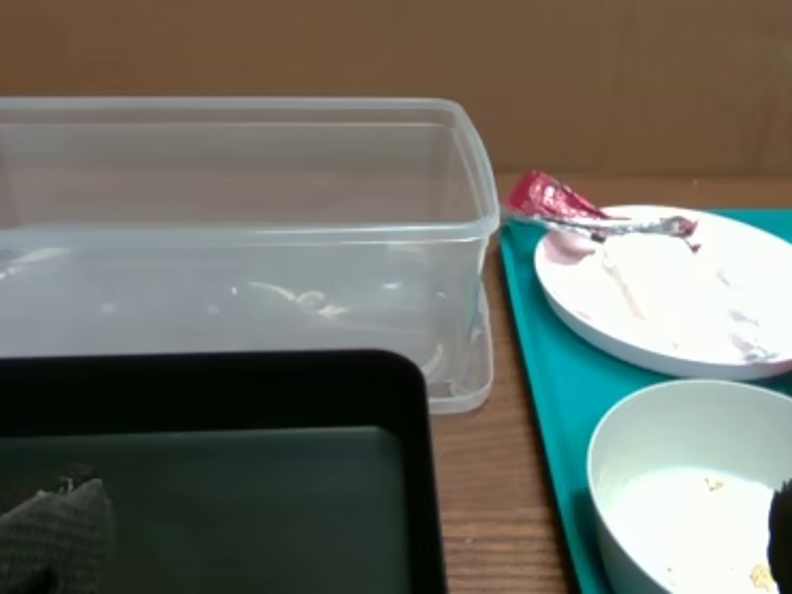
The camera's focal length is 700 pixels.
[request] Across and up/down, how far is the black tray at (250, 524) from where the TCP is pointing? Tell me briefly.
[reply] 7.9 cm to the left and 15.2 cm down.
[request] Along the approach direction, how far must the gripper still advance to reach the black tray at (250, 524)? Tell me briefly.
[reply] About 13.7 cm, forward only.
[request] Looking at this photo, what's the depth of the rice bowl at (720, 503)? Tell me briefly.
[reply] Around 29.5 cm.
